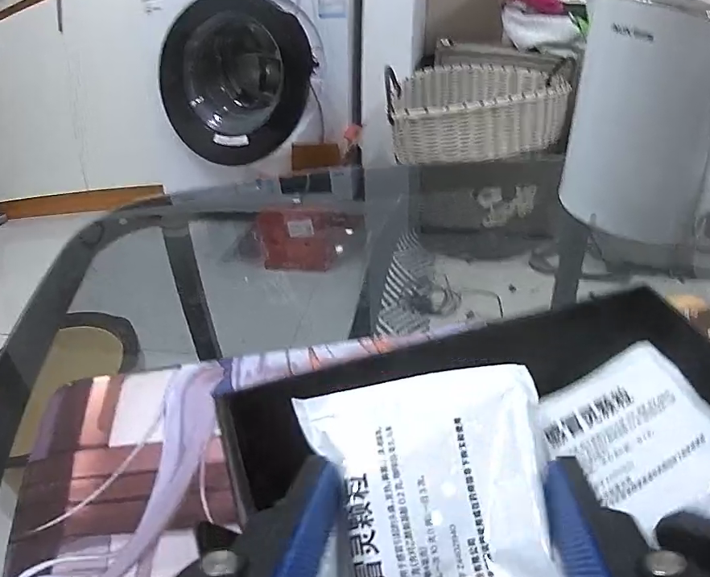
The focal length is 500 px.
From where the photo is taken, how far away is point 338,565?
0.350ft

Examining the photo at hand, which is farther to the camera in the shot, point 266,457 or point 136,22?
point 136,22

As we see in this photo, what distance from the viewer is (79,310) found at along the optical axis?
0.370m

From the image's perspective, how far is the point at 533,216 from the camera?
1.394 ft

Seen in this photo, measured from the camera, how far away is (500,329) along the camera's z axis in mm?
170

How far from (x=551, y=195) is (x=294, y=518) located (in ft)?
1.467

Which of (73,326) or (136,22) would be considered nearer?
(73,326)

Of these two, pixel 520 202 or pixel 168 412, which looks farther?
pixel 520 202

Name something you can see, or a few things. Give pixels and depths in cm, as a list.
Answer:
- washing machine (245, 63): 132.4 cm
- white electric kettle (664, 119): 32.3 cm
- wicker basket (479, 111): 94.7 cm
- printed mat (109, 465): 21.3 cm
- black box (253, 425): 15.2 cm
- white medicine packet (439, 513): 11.0 cm

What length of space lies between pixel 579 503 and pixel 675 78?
361mm

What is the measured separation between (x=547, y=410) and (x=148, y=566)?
17.2 centimetres

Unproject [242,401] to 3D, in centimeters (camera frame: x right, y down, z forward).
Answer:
(-3.6, 3.4, 14.8)

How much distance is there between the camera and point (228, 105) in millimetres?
1328

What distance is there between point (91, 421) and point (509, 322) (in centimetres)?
22.1

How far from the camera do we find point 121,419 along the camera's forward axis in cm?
23.8

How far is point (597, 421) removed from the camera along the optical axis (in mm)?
148

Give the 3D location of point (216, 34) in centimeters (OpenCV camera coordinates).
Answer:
(-39.8, -68.9, 118.5)

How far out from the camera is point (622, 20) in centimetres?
30.6
